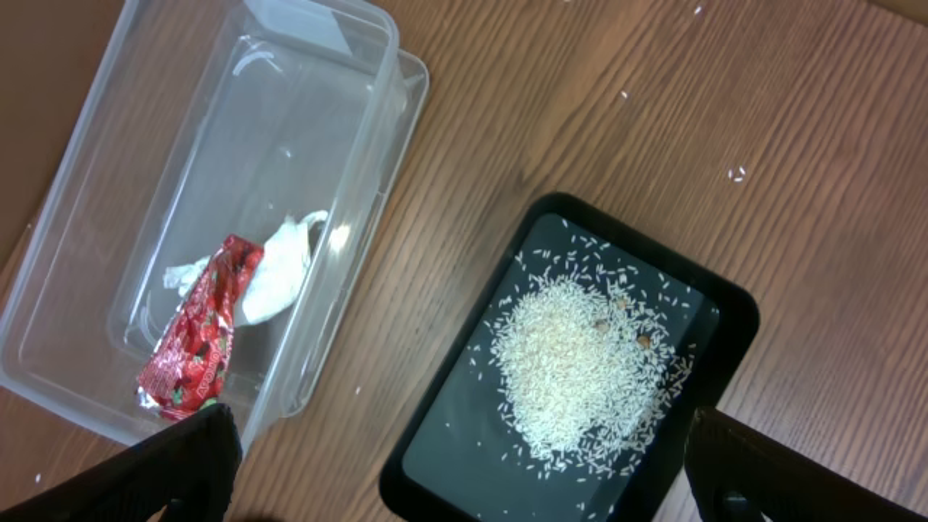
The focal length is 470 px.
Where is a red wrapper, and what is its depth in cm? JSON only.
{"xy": [197, 337], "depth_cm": 33.4}
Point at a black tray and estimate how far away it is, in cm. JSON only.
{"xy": [437, 450], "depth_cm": 38.3}
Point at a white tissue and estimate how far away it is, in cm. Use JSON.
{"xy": [277, 268], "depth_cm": 36.3}
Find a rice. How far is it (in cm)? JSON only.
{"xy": [573, 369], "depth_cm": 37.7}
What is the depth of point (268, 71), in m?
0.402
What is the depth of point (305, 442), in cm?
39.3
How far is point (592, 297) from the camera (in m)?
0.379
